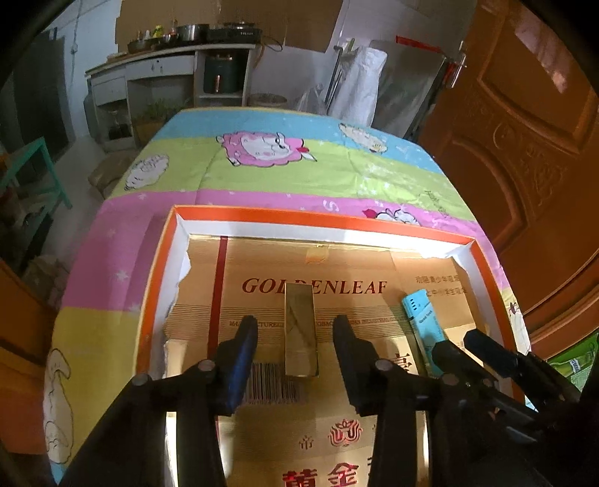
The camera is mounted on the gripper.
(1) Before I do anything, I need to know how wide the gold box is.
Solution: Around 1.7 centimeters across.
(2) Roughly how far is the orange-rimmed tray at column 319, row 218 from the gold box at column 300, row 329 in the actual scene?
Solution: That's roughly 8.5 centimeters.
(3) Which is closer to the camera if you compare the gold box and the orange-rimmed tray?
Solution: The gold box is closer to the camera.
